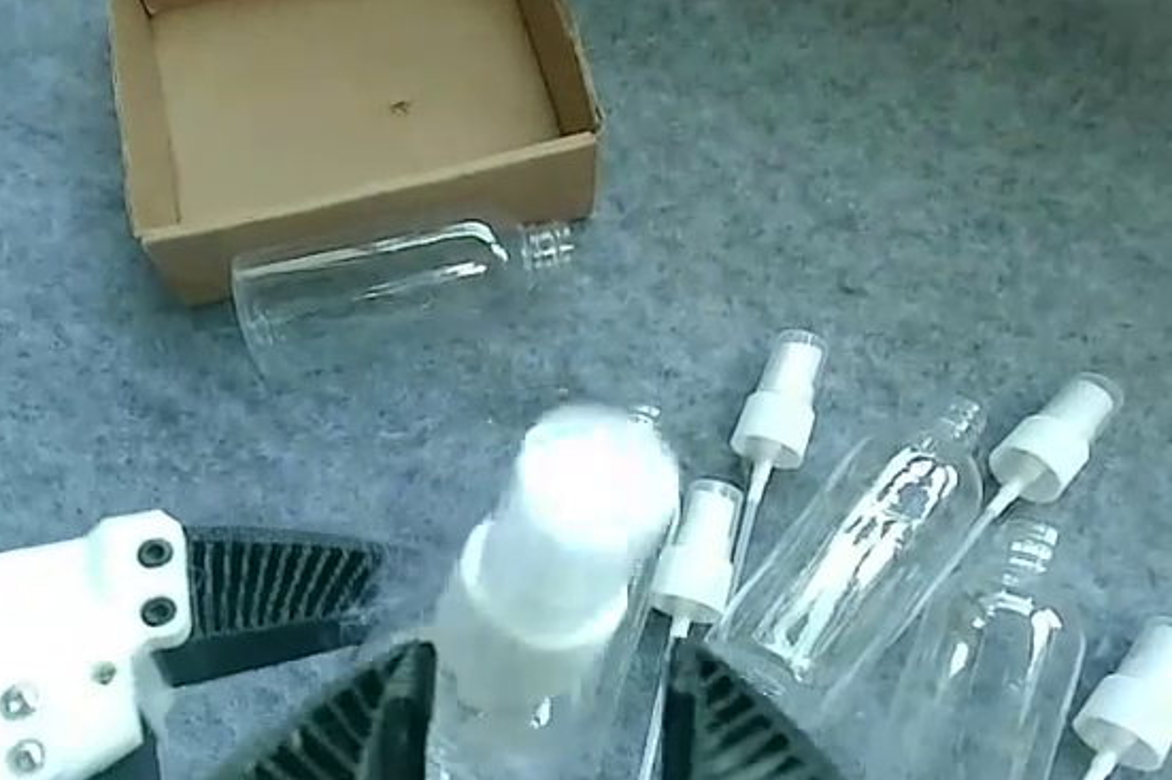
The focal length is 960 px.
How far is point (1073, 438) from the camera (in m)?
0.288
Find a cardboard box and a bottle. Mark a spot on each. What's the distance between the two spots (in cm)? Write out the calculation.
Cardboard box: at (294, 109), depth ≈ 37.0 cm
Bottle: at (966, 744), depth ≈ 27.7 cm
Offset in the image plane ≈ 30.8 cm
Depth offset = 37.0 - 27.7 = 9.3 cm
Total distance = √(offset in the image plane² + depth offset²) = √(30.8² + 9.3²) = 32.2 cm
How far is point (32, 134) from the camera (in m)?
0.375
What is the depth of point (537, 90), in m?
0.367
